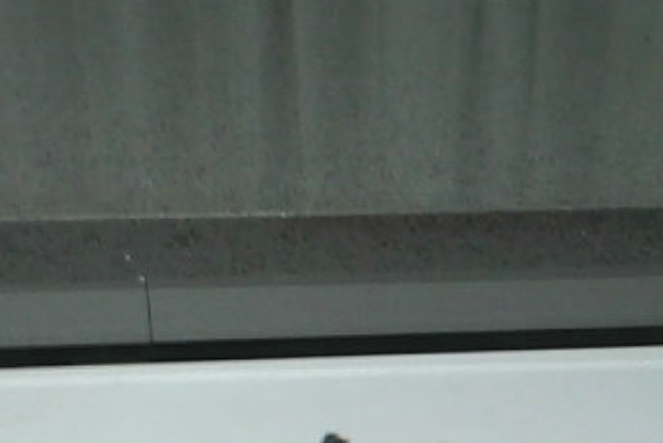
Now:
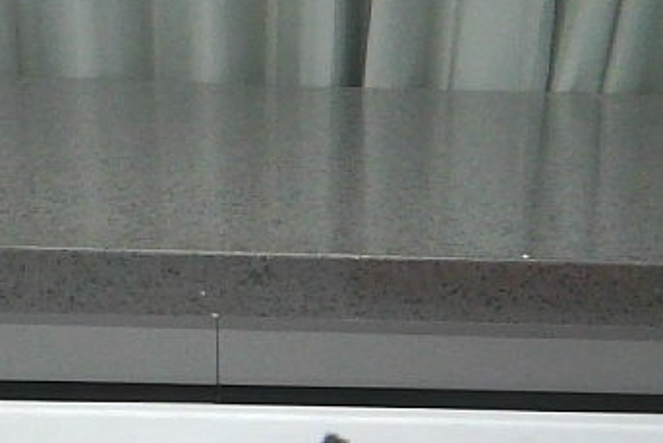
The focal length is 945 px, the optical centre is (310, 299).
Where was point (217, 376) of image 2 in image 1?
[147, 335]
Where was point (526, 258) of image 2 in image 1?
[455, 207]
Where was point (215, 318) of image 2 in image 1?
[142, 280]
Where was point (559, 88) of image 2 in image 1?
out of view
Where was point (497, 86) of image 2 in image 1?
out of view
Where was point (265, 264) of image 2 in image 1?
[190, 226]
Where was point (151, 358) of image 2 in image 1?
[80, 320]
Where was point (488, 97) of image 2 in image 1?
out of view
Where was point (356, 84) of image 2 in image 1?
out of view
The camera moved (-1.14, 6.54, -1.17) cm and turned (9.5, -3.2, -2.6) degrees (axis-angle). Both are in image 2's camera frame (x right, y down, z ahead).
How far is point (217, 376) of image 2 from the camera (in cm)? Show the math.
Match in image 1: (147, 335)
Lens distortion: small
With the camera's turn undone = (147, 335) rotated by (-9.5, 3.2, 2.6) degrees = (193, 487)
Shift in y = 487 - 376 = 111 px
Pixels from centre = 487 - 299 = 188 px
Depth = (focal length * move down - pixels from centre * move ahead) / shift = (945 * 6.54 - 188 * (-1.17)) / 111 = (6180.3 - (-219.96)) / 111 = 6400.26 / 111 = 57.7 cm
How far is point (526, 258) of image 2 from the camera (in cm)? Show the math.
Match in image 1: (455, 207)
Lens distortion: small
With the camera's turn undone = (455, 207) rotated by (-9.5, 3.2, 2.6) degrees = (510, 372)
Shift in y = 372 - 258 = 114 px
Pixels from centre = 372 - 299 = 73 px
Depth = (focal length * move down - pixels from centre * move ahead) / shift = (945 * 6.54 - 73 * (-1.17)) / 114 = (6180.3 - (-85.41)) / 114 = 6265.71 / 114 = 55.0 cm
